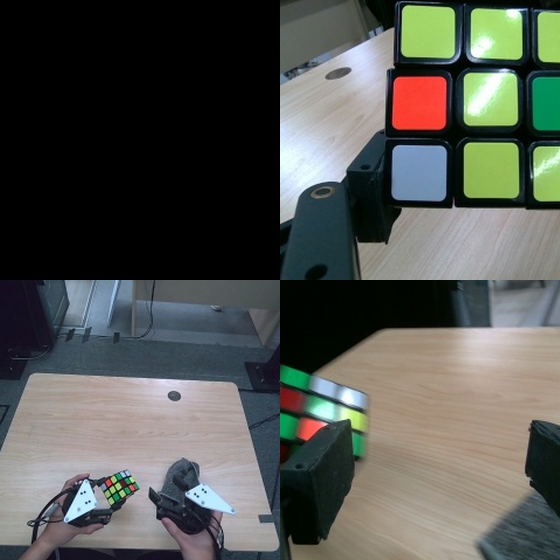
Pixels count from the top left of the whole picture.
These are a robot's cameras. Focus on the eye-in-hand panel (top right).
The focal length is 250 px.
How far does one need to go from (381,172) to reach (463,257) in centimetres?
12.6

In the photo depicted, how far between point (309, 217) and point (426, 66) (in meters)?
0.052

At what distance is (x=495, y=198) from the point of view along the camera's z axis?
7.4cm

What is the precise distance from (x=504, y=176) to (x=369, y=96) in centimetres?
33.9

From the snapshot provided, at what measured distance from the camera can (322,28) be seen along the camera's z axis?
161.3 centimetres

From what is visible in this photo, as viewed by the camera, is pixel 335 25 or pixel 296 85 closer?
pixel 296 85

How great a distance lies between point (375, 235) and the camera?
81 mm

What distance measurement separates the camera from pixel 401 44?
0.258 feet

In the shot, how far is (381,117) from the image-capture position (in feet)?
1.101

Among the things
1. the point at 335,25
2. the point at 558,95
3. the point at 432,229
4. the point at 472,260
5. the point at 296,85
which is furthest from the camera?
the point at 335,25

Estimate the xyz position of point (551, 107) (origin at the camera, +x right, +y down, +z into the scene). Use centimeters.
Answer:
(4.0, -1.0, 7.2)

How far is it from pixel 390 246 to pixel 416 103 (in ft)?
0.487

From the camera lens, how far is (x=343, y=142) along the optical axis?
0.311 metres

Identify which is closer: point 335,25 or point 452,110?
point 452,110

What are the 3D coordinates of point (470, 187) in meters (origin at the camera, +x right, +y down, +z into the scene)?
(0.015, 0.014, 0.075)

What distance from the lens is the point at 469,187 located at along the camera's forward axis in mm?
75

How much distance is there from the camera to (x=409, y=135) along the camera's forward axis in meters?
0.079
